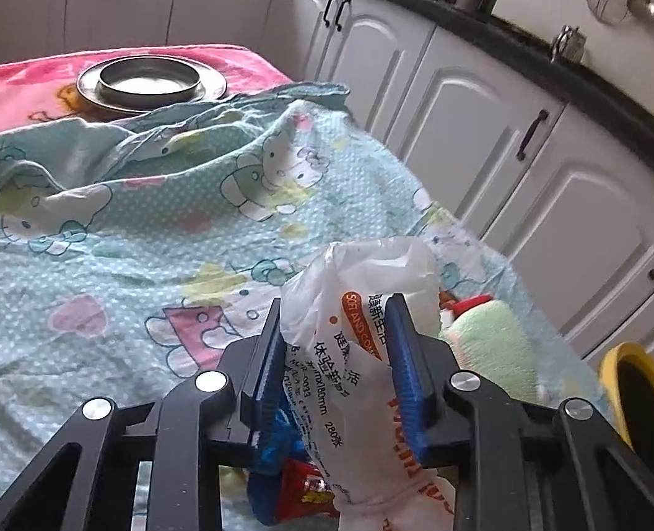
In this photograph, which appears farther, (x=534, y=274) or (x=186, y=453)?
(x=534, y=274)

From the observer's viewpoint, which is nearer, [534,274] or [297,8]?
[534,274]

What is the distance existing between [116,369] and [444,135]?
0.894 m

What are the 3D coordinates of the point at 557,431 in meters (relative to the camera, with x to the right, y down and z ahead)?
(0.048, 0.037, 0.065)

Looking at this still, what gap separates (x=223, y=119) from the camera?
38.2 centimetres

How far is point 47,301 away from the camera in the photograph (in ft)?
0.619

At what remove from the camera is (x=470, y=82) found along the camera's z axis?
30.34 inches

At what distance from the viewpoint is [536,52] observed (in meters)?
0.624

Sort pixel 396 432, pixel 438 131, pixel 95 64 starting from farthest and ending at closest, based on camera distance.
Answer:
1. pixel 438 131
2. pixel 95 64
3. pixel 396 432

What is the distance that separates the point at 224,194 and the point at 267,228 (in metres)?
0.047

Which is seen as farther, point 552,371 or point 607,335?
point 607,335

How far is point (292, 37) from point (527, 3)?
0.899 m

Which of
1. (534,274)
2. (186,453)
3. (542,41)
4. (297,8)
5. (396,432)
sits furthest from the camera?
(297,8)

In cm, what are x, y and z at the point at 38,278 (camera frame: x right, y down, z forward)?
(-18.5, 1.4, 19.4)

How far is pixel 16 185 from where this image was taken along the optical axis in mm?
221

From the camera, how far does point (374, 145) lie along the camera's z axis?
0.458 m

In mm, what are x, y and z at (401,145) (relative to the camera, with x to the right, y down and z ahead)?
(206, -328, 1001)

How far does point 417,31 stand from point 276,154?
0.739 metres

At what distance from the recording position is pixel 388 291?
0.111m

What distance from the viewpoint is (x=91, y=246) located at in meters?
0.230

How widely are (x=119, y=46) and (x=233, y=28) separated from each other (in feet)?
1.535

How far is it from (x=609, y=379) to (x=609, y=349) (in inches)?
17.55

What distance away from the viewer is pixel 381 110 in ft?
3.342
